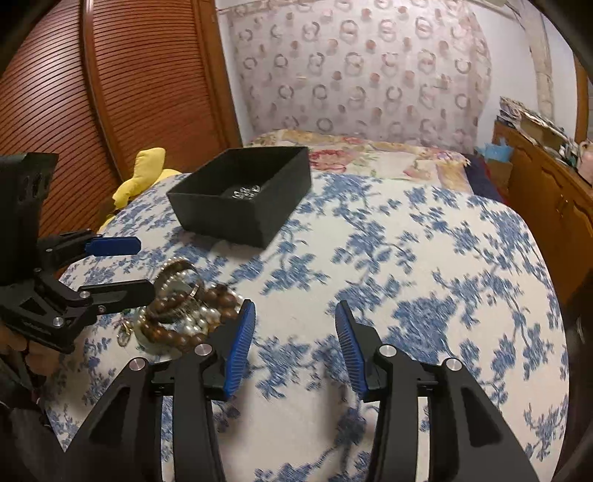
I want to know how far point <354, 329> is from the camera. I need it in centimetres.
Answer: 9.3 cm
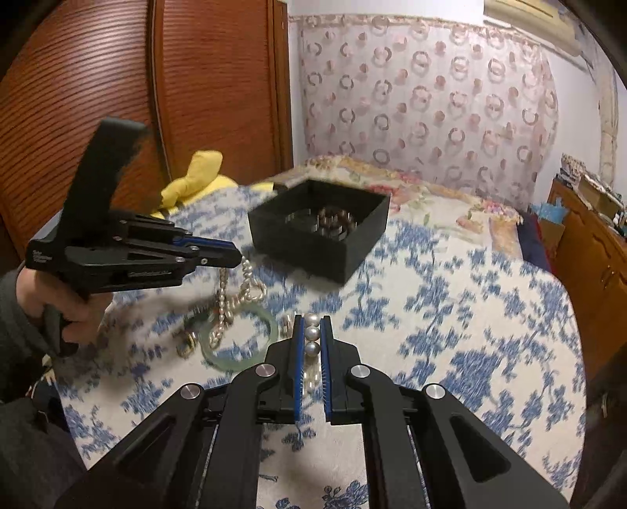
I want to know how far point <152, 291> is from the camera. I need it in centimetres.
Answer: 25.0 cm
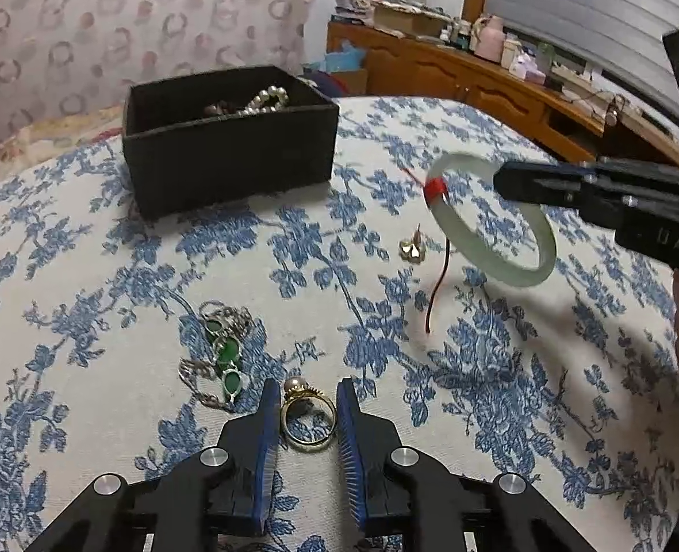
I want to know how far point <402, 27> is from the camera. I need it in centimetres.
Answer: 148.3 cm
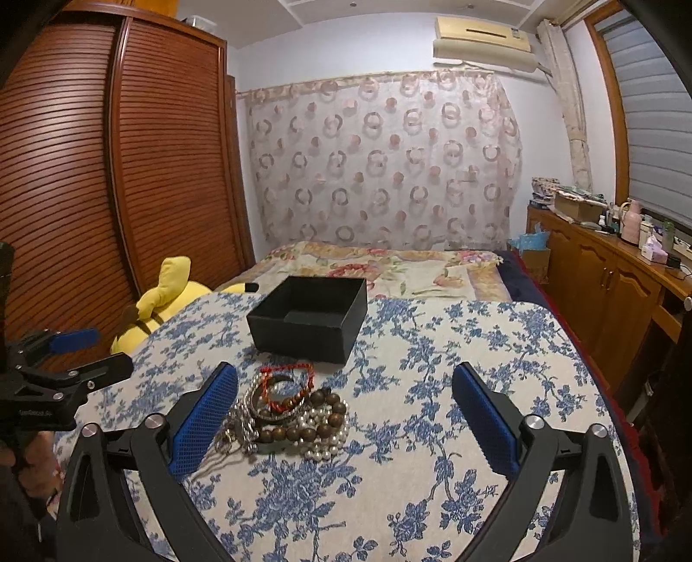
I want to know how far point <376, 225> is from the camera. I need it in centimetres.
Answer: 219.1 cm
